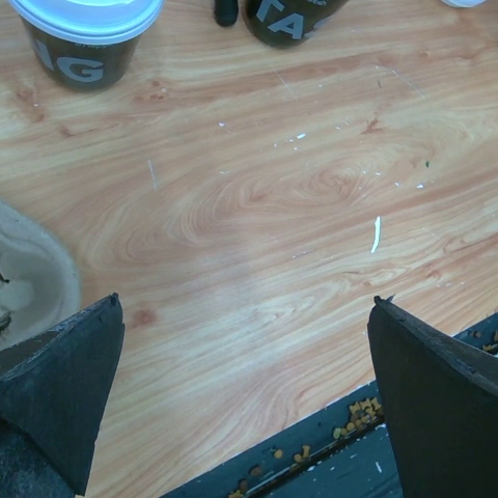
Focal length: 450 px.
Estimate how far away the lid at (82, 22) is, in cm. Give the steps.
Real size ~ 6.4 cm
Opposite edges: (29, 22), (153, 22)
Apparent size = 153 - 29 = 124 px
Depth = focal length * real size / apparent size = 450 * 6.4 / 124 = 23.2 cm
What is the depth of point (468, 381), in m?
0.08
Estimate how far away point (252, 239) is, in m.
0.35
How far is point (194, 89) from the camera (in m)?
0.35
